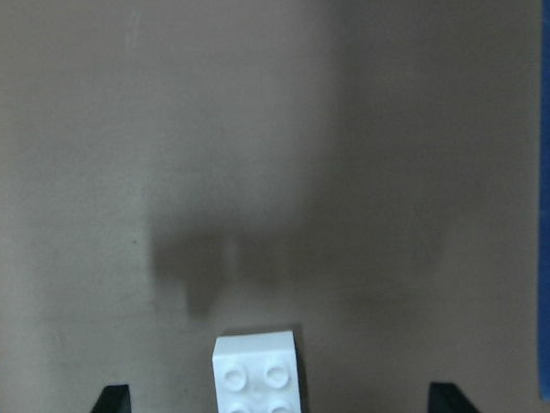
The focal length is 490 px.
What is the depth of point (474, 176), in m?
0.180
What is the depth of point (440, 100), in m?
0.176
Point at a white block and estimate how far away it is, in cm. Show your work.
Position in the image: (254, 365)
Edges: (215, 386), (297, 379)
Apparent size = sqrt((297 - 215)**2 + (386 - 379)**2) = 82 px
Physical size ~ 3.1 cm
Distance from the camera = focal length * physical size / apparent size = 490 * 3.1 / 82 = 18.5 cm
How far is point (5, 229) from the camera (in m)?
0.192
